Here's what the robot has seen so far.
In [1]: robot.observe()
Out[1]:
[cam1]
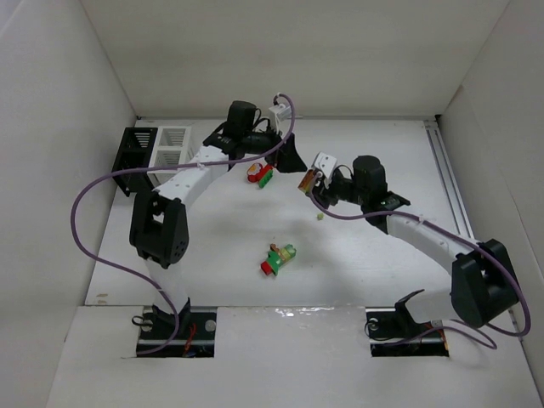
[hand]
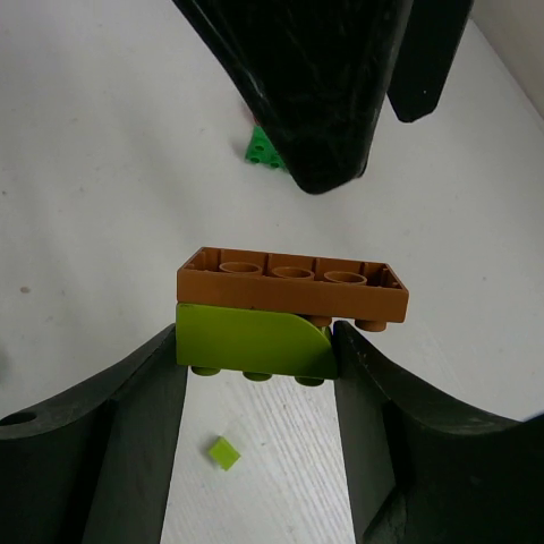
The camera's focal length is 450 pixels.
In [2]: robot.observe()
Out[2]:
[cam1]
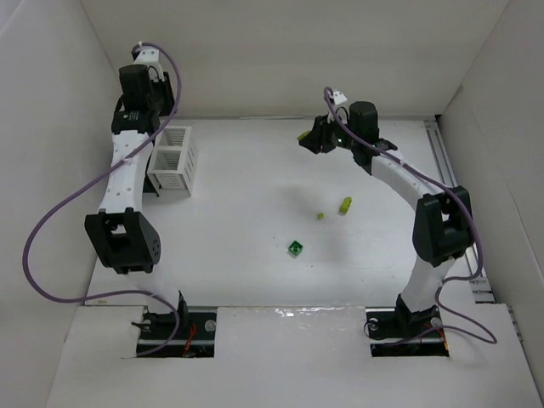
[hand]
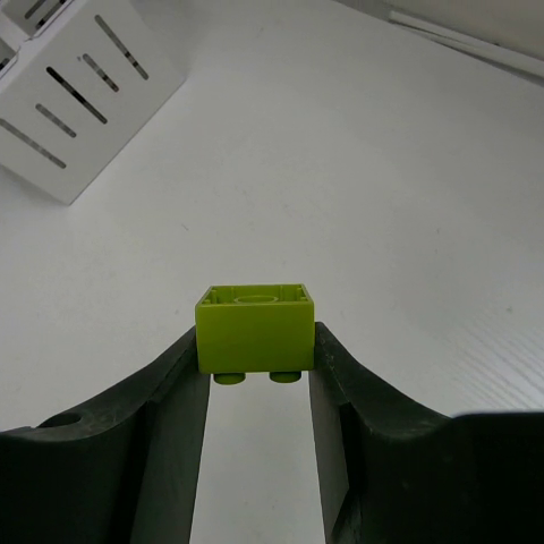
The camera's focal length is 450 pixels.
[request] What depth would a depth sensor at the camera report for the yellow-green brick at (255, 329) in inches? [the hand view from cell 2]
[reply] Somewhere near 4.8 in.
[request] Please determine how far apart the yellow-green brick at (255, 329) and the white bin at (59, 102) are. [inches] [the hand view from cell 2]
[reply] About 15.3 in.
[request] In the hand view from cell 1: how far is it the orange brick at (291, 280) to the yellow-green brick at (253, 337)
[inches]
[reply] Around 0.8 in.
